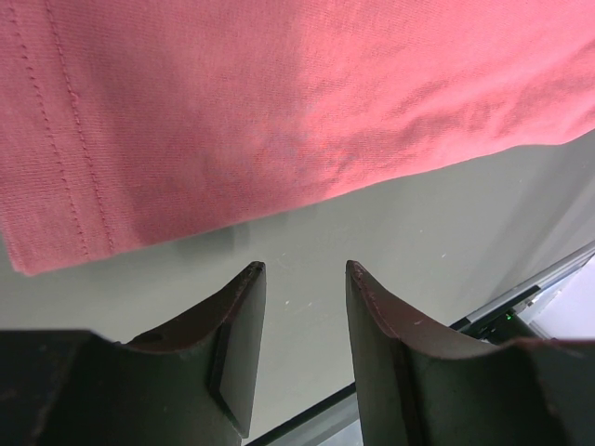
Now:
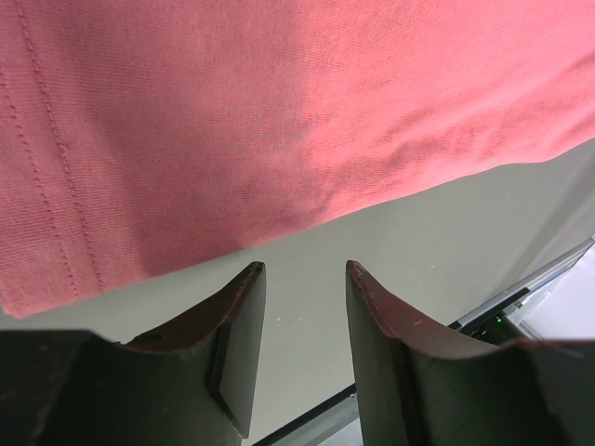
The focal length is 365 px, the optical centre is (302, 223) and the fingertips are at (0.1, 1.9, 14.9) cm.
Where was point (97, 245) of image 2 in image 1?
[107, 202]
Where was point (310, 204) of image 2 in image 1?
[323, 175]
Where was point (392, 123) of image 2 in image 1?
[407, 93]
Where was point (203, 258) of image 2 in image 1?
[213, 224]
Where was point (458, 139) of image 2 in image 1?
[473, 115]
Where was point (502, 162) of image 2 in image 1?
[519, 142]
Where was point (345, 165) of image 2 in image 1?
[358, 136]
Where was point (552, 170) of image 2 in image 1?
[567, 157]
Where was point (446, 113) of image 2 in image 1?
[462, 86]
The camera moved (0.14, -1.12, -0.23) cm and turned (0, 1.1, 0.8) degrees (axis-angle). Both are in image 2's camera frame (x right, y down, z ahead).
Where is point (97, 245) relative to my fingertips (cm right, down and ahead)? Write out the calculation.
Same point in image 1: (107, 202)
Lens distortion: small
Without the rotation = (107, 202) rotated by (0, -1.1, -0.8) degrees = (98, 205)
Disparity in y = 205 - 245 = -40 px
Pixels from centre = 205 - 223 = -18 px
Depth = (focal length · move down - pixels from centre · move ahead) / disparity = (365 · (-1.12) - (-18) · (-0.23)) / (-40) = (-408.8 - 4.14) / (-40) = -412.94 / (-40) = 10.3 cm
Right of the camera = (x - centre x) · depth / focal length = (97 - 302) · 10.3 / 365 = -5.8 cm
Down from the camera = (y - centre y) · depth / focal length = (245 - 223) · 10.3 / 365 = 0.6 cm
From the fingertips = (right, down, depth) - fingertips = (-5.8, 0.6, 10.3) - (0.1, 1.9, 14.9) = (-5.9, -1.3, -4.6) cm
Would the fingertips close on that exact spot? no
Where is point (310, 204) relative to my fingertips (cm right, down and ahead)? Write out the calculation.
Same point in image 1: (323, 175)
Lens distortion: small
Without the rotation = (323, 175) rotated by (0, -1.1, -0.8) degrees = (315, 175)
Disparity in y = 175 - 204 = -29 px
Pixels from centre = 175 - 223 = -48 px
Depth = (focal length · move down - pixels from centre · move ahead) / disparity = (365 · (-1.12) - (-48) · (-0.23)) / (-29) = (-408.8 - 11.04) / (-29) = -419.84 / (-29) = 14.5 cm
Right of the camera = (x - centre x) · depth / focal length = (310 - 302) · 14.5 / 365 = 0.3 cm
Down from the camera = (y - centre y) · depth / focal length = (204 - 223) · 14.5 / 365 = -0.8 cm
From the fingertips = (right, down, depth) - fingertips = (0.3, -0.8, 14.5) - (0.1, 1.9, 14.9) = (0.2, -2.7, -0.4) cm
Would the fingertips close on that exact spot? no
